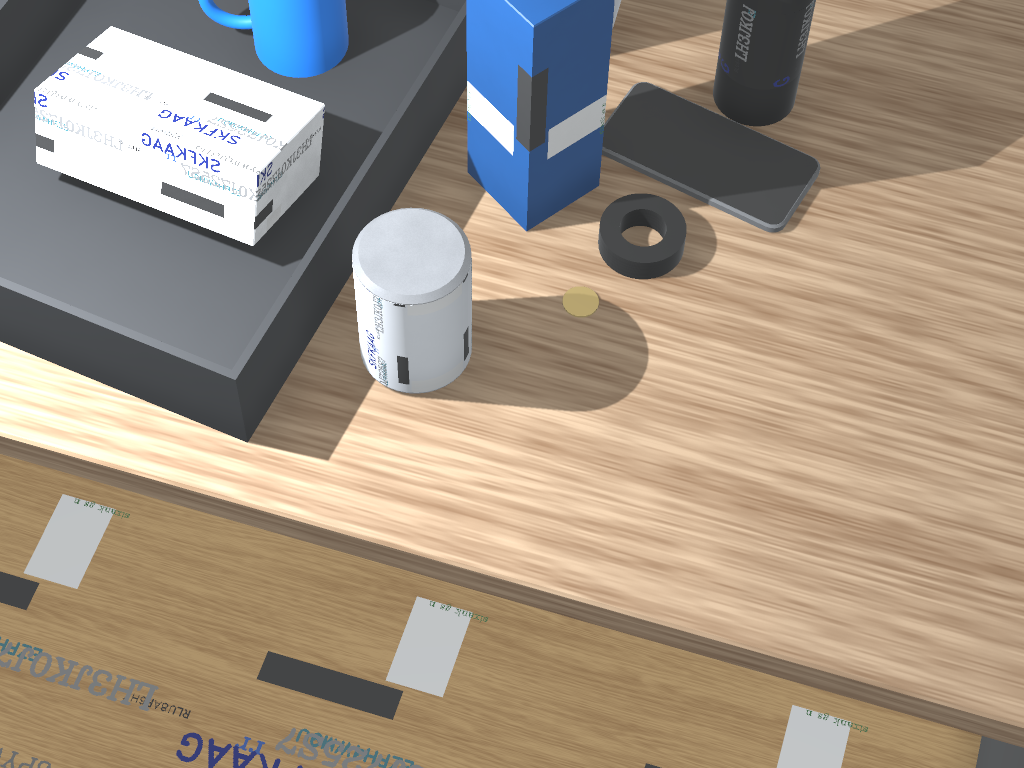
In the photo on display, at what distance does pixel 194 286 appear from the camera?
1321 mm

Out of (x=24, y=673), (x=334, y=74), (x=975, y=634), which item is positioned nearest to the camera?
(x=975, y=634)

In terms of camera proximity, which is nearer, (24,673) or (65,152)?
(65,152)

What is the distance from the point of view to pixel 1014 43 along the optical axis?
1.454 metres

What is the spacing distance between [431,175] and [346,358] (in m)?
0.164

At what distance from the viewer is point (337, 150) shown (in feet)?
4.546

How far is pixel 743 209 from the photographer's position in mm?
1356

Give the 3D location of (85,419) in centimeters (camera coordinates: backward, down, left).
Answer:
(-126.6, 2.3, 27.6)

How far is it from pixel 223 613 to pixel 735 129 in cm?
81.9

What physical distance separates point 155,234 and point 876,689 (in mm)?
571

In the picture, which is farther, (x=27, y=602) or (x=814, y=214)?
(x=27, y=602)

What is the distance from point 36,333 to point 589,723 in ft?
2.676

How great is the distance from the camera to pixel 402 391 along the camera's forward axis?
50.21 inches

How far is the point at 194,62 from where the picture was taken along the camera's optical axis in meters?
1.349

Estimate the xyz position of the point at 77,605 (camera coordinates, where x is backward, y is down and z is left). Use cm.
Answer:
(-194.7, 22.1, 43.3)

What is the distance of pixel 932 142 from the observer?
1401 mm

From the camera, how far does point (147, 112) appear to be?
1.299m
